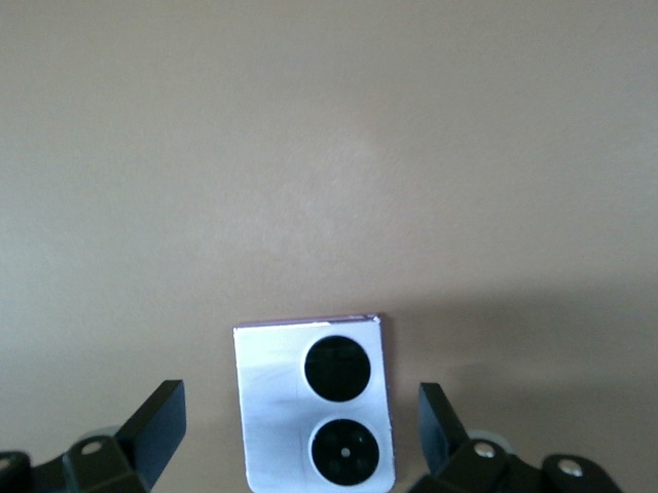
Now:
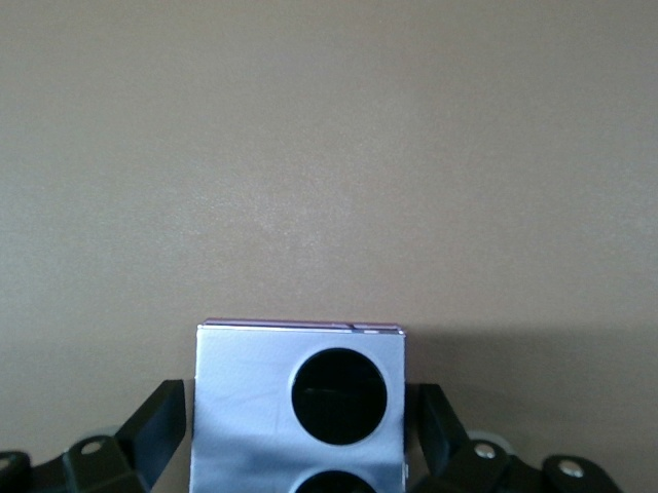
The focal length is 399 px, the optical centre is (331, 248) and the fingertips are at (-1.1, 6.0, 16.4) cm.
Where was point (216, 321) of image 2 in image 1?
[246, 324]
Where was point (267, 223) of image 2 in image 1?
[272, 244]
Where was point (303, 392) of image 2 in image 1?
[312, 367]
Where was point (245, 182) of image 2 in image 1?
[247, 212]
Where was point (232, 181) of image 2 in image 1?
[234, 211]
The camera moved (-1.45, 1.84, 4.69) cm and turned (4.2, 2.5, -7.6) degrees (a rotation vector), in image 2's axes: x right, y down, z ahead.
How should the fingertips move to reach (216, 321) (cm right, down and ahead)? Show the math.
Same point in image 1: (246, 324)
Lens distortion: small
Corrected for the turn = (246, 324) rotated by (-4.2, -2.5, 7.6) degrees = (215, 342)
Shift in y = 342 - 321 = 21 px
Pixels from centre = 342 - 248 = 94 px
Depth = (focal length * move down - pixels from centre * move ahead) / shift = (399 * 1.84 - 94 * 4.69) / 21 = (734.16 - 440.86) / 21 = 293.3 / 21 = 14.0 cm
Right of the camera = (x - centre x) * depth / focal length = (216 - 331) * 14.0 / 399 = -4.0 cm
Down from the camera = (y - centre y) * depth / focal length = (321 - 248) * 14.0 / 399 = 2.6 cm
From the fingertips = (right, down, depth) - fingertips = (-4.0, 2.6, 14.0) - (-1.1, 6.0, 16.4) = (-2.9, -3.4, -2.4) cm
Between the fingers? no
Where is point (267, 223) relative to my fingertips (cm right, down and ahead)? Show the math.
Same point in image 1: (272, 244)
Lens distortion: small
Corrected for the turn = (272, 244) rotated by (-4.2, -2.5, 7.6) degrees = (253, 264)
Shift in y = 264 - 223 = 41 px
Pixels from centre = 264 - 248 = 16 px
Depth = (focal length * move down - pixels from centre * move ahead) / shift = (399 * 1.84 - 16 * 4.69) / 41 = (734.16 - 75.04) / 41 = 659.12 / 41 = 16.1 cm
Right of the camera = (x - centre x) * depth / focal length = (267 - 331) * 16.1 / 399 = -2.6 cm
Down from the camera = (y - centre y) * depth / focal length = (223 - 248) * 16.1 / 399 = -1.0 cm
From the fingertips = (right, down, depth) - fingertips = (-2.6, -1.0, 16.1) - (-1.1, 6.0, 16.4) = (-1.5, -7.0, -0.3) cm
Between the fingers? no
